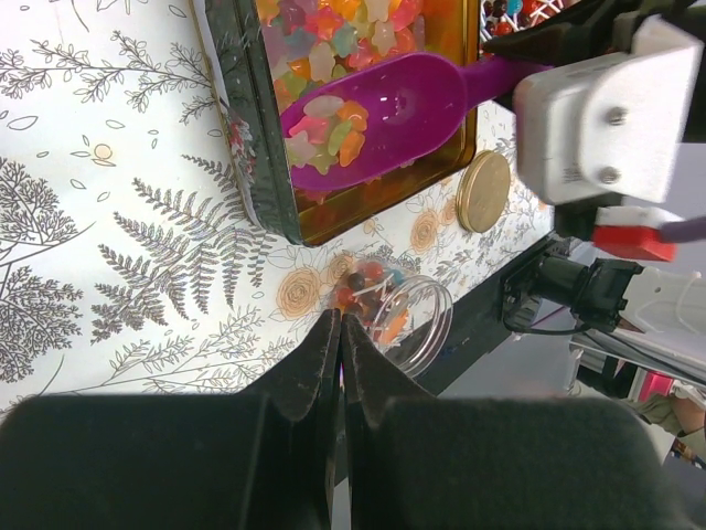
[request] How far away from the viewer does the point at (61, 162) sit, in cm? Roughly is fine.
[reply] 19cm
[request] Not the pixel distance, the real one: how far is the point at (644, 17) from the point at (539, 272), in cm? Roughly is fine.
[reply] 48cm
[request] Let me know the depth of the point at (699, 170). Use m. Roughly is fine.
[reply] 0.67m
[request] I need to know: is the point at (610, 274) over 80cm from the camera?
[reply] No
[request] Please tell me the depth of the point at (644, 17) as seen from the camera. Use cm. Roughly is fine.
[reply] 16cm
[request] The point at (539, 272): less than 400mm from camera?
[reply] No
